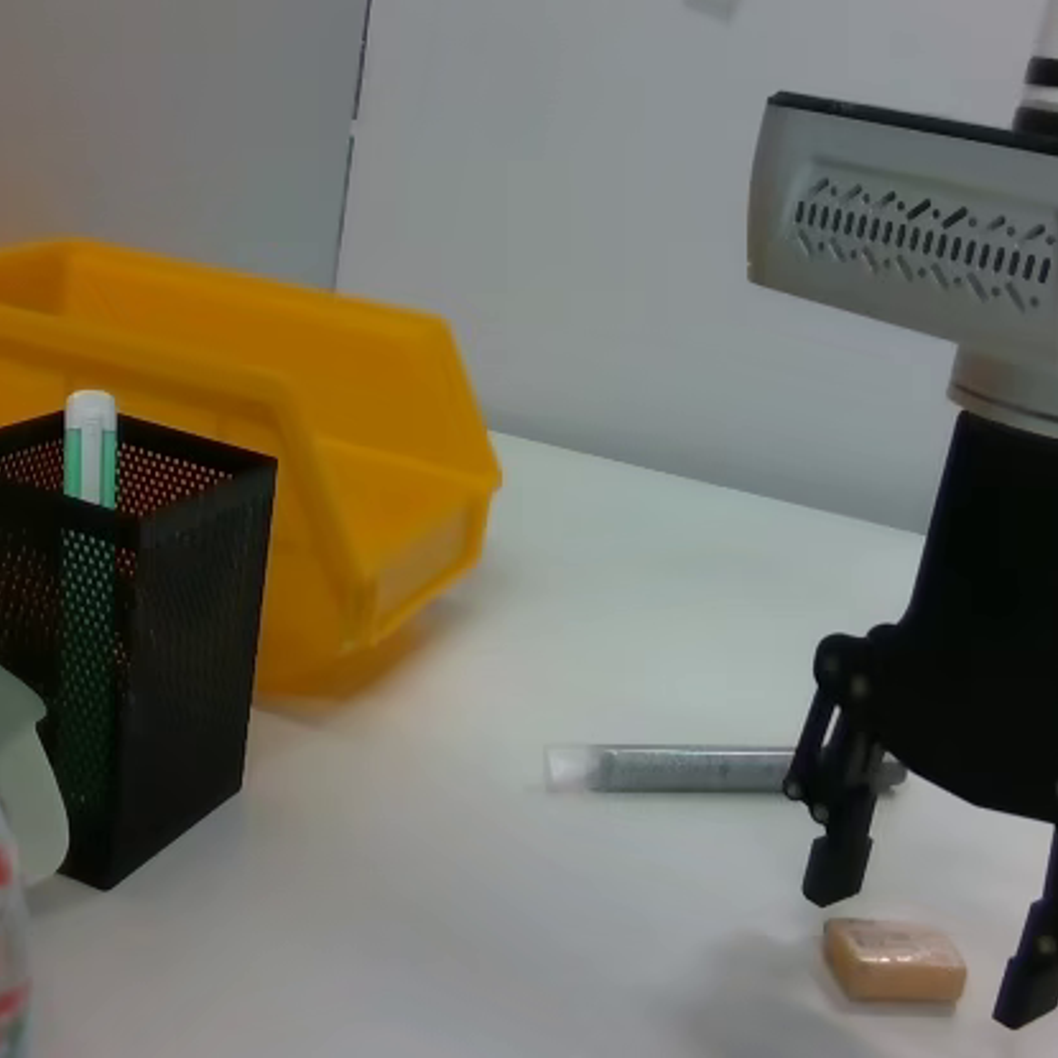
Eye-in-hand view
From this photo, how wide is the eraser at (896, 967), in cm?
Around 2 cm
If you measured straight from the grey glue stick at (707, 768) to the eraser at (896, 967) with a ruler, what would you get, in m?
Around 0.11 m
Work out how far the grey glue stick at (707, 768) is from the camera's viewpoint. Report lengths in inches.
Around 20 in
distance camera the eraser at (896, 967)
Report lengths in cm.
Around 42 cm
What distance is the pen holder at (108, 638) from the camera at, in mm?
Around 402 mm
